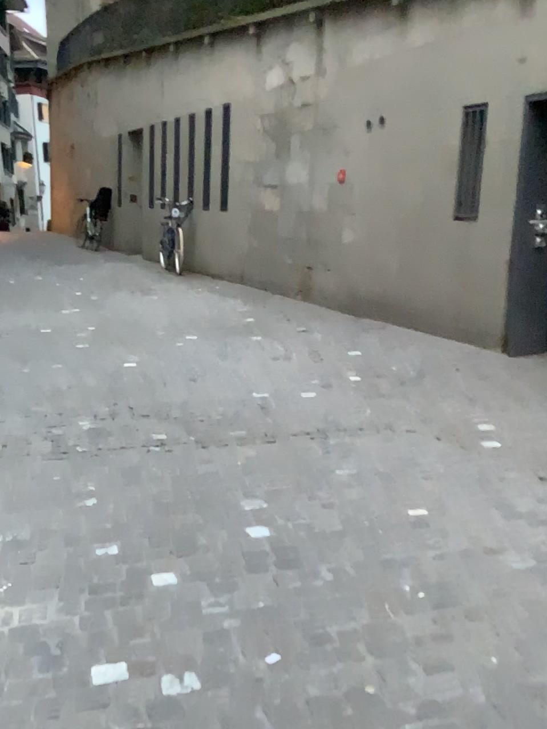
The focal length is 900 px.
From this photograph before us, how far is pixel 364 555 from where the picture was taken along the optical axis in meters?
3.27

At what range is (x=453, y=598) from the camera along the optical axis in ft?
9.55

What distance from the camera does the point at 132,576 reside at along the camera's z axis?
10.2ft

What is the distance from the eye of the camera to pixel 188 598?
2946 millimetres

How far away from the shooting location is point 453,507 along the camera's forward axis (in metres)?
3.74

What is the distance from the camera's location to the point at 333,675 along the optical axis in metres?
2.45

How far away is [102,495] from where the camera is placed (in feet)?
12.9

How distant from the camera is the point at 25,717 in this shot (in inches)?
89.1

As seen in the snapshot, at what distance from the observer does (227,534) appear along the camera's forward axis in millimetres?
3491
